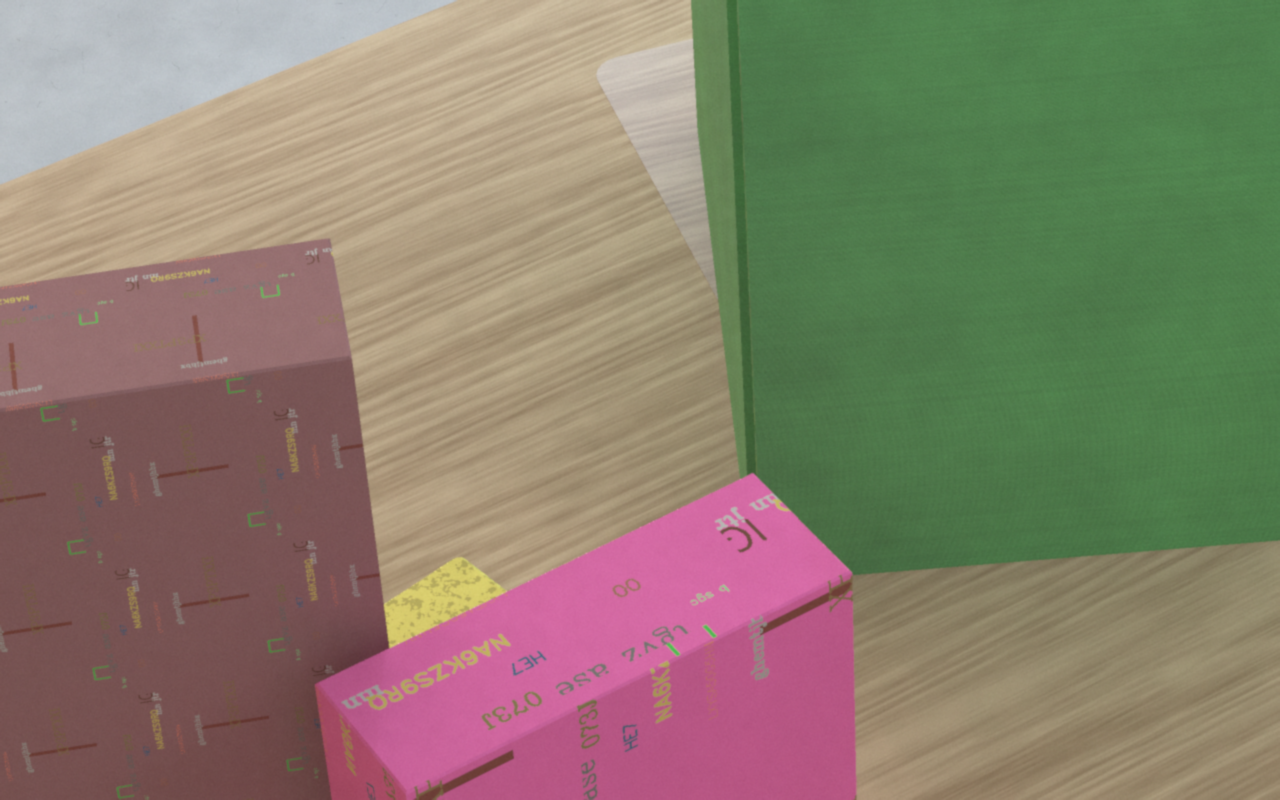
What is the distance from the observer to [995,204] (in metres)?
1.433

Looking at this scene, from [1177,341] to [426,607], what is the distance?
0.960 feet

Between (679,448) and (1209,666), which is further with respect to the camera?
(679,448)

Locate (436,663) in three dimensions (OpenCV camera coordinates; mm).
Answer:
(-63, 81, 1254)

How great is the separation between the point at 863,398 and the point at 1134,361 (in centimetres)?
10.0

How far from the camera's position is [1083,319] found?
1.472m

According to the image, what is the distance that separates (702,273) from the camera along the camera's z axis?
168.7 centimetres

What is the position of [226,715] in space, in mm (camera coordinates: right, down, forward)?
(-130, 99, 1280)

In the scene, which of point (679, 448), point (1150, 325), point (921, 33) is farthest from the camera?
point (679, 448)

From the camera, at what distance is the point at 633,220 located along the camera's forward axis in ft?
5.624

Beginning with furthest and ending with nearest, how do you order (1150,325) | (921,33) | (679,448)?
(679,448), (1150,325), (921,33)

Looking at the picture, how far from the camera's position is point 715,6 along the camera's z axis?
4.812 feet

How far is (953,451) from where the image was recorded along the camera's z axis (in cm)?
151.1

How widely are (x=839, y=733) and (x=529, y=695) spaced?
127mm

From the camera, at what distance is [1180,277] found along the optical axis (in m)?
1.461

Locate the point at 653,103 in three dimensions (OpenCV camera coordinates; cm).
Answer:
(0.6, -12.9, 177.2)

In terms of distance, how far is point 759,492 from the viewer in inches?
51.31

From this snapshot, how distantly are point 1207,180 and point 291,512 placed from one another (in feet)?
1.256

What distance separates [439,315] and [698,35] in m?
0.157

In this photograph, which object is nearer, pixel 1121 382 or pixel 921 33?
pixel 921 33

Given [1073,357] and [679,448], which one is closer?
[1073,357]

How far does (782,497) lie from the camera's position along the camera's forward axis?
1.521 meters

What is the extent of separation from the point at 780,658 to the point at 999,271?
23.1 cm
